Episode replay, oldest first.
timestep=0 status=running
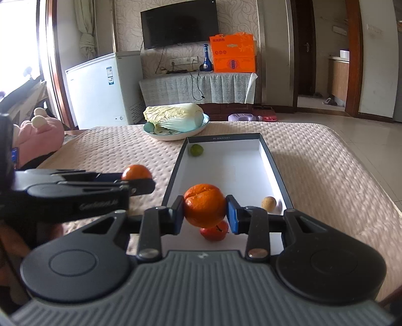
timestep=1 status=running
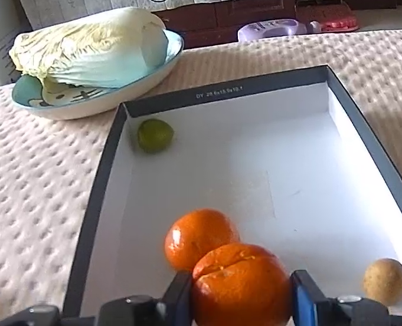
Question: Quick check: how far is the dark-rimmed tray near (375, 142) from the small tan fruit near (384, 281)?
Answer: Just about 0.3ft.

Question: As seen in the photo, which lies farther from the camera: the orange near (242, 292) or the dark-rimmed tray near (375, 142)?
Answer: The more distant is the dark-rimmed tray.

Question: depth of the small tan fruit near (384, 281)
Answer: Depth: 0.6ft.

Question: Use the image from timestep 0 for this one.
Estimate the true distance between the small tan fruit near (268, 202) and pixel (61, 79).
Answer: I'd say 8.6ft.

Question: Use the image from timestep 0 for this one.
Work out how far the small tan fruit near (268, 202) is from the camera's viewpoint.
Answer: 0.8ft, roughly.

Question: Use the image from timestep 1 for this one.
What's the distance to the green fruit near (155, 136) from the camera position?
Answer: I'd say 1.2ft.

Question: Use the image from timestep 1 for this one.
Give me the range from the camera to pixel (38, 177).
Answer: 1.2ft.

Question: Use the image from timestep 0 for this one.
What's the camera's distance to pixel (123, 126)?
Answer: It's roughly 2.2ft from the lens.

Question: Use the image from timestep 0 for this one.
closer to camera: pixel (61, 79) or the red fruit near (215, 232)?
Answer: That would be the red fruit near (215, 232).

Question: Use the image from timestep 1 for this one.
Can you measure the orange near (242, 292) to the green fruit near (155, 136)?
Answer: approx 0.8ft

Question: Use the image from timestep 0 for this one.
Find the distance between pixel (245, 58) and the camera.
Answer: Roughly 5.0ft.

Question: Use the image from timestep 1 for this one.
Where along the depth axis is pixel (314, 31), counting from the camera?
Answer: Roughly 5.5ft from the viewpoint.

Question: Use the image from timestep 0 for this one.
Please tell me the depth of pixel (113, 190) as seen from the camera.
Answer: Roughly 0.4ft.

